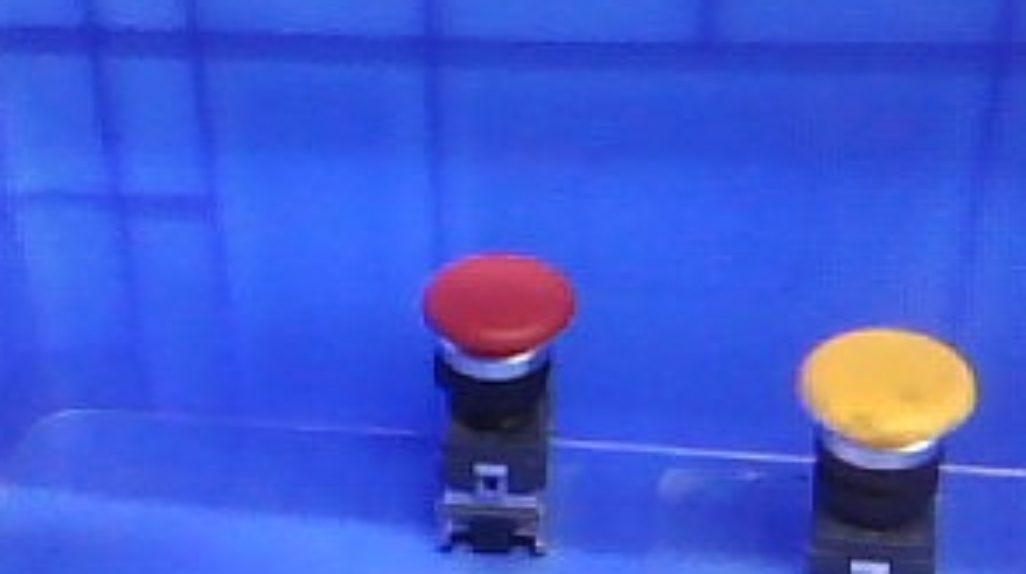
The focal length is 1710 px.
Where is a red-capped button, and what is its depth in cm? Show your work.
Location: (495, 302)
Edges: (425, 306), (572, 306)
Span in the image = 572 - 425 = 147 px
Real span ≈ 3.5 cm
Distance from the camera = focal length × real span / span in the image = 1710 × 3.5 / 147 = 40.7 cm
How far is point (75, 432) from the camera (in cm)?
49.9
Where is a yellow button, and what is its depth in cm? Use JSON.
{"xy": [891, 390], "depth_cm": 37.7}
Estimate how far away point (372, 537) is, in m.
0.455
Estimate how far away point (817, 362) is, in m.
0.387
